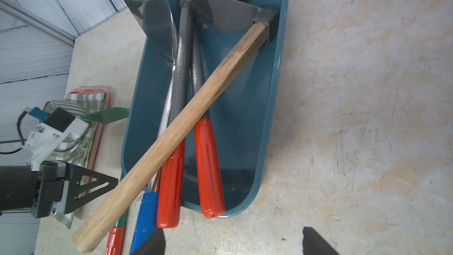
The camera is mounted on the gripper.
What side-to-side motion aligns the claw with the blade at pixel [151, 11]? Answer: 13.1 cm to the left
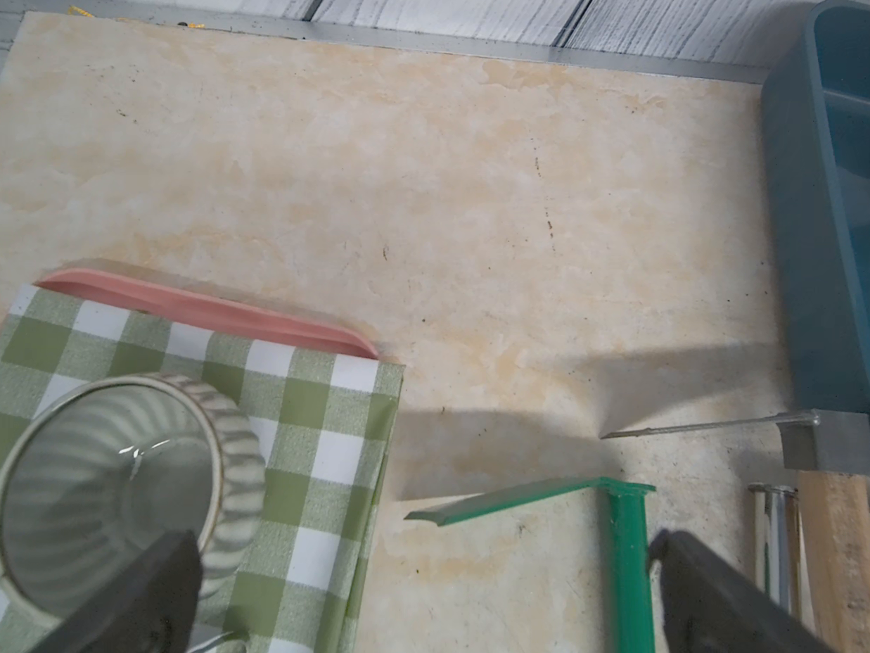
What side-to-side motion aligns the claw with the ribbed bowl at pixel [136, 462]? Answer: 14.6 cm to the left
